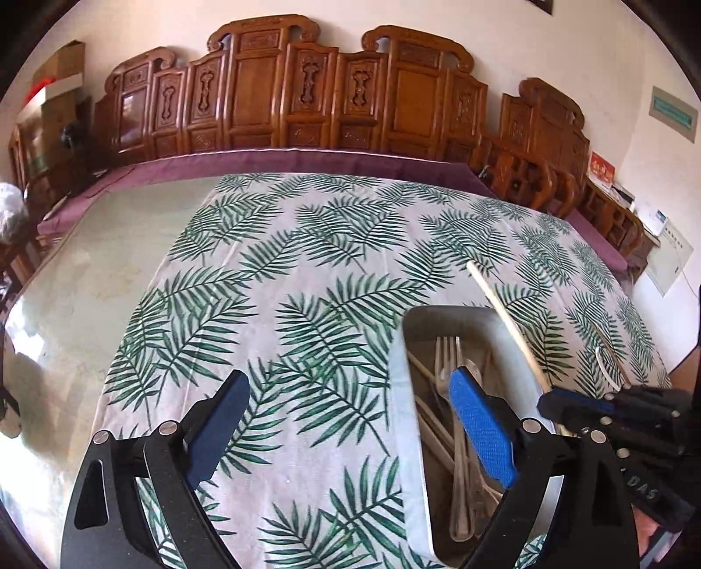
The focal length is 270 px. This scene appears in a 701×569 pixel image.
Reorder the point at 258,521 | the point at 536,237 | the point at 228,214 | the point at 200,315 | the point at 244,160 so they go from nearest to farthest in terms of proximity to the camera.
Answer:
the point at 258,521 < the point at 200,315 < the point at 228,214 < the point at 536,237 < the point at 244,160

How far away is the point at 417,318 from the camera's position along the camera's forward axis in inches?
9.00

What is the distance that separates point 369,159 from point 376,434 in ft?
3.21

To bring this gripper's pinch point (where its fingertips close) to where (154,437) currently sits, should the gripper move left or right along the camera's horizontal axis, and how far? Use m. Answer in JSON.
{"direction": "left", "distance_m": 0.064}

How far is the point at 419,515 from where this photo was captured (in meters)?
0.12

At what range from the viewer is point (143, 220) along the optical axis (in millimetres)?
371

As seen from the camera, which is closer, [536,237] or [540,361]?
[540,361]

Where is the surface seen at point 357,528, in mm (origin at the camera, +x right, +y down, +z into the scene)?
(5, 167, 142)

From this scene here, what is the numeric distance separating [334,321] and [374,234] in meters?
0.17

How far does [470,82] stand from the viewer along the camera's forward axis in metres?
0.84

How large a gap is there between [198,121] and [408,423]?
136.5 centimetres

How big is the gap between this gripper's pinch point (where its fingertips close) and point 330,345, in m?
0.12

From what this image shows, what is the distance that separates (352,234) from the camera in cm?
38.0

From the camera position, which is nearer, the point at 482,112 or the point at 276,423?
the point at 276,423

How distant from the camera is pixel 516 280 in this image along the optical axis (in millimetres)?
357

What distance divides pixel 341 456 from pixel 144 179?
45.70 inches

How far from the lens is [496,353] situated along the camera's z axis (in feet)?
0.81

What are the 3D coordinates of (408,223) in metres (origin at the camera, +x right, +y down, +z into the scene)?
(0.095, -0.121, 0.421)

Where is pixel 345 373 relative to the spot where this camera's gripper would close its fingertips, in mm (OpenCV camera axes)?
(-4, 32, 103)

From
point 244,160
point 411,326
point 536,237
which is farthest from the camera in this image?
point 244,160

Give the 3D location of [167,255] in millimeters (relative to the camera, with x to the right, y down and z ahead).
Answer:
(-257, -59, 312)

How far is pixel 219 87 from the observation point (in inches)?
32.22

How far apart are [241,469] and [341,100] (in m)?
1.22

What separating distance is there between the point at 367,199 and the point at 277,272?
241mm

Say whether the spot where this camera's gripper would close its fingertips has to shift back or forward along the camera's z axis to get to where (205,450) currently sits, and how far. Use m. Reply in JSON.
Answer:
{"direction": "back", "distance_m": 0.061}

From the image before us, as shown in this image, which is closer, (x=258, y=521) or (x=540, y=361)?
(x=258, y=521)

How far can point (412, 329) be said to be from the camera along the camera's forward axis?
0.23 m
